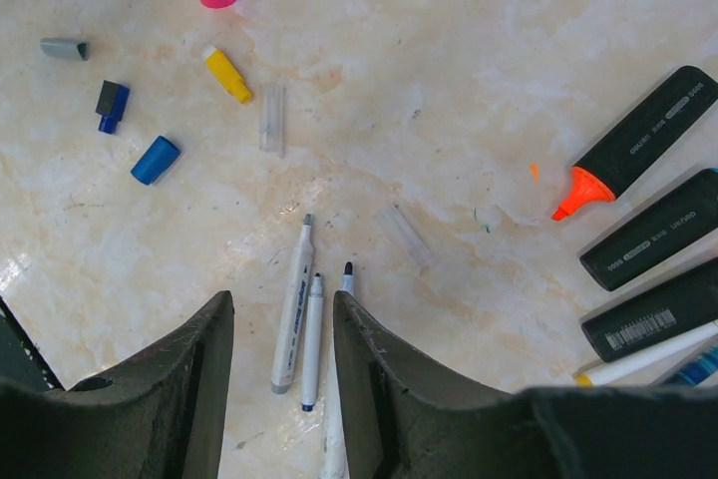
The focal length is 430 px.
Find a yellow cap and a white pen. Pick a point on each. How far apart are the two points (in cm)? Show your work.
Yellow cap: at (219, 65), depth ≈ 26.6 cm
White pen: at (302, 251), depth ≈ 26.1 cm
Gap in the image plane ≈ 12.6 cm
Depth gap = 26.6 - 26.1 = 0.5 cm
Straight-line distance = √(gap in the image plane² + depth gap²) = √(12.6² + 0.5²) = 12.6 cm
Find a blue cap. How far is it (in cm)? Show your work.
Location: (162, 154)
Opposite edges: (140, 180), (171, 143)
Apparent span = √((171 - 140)² + (180 - 143)²) = 48 px
Real span ≈ 3.2 cm
Depth = focal length · real span / apparent span = 430 · 3.2 / 48 = 28.7 cm
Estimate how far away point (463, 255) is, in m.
0.252
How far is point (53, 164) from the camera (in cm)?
30.4
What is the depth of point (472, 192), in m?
0.250
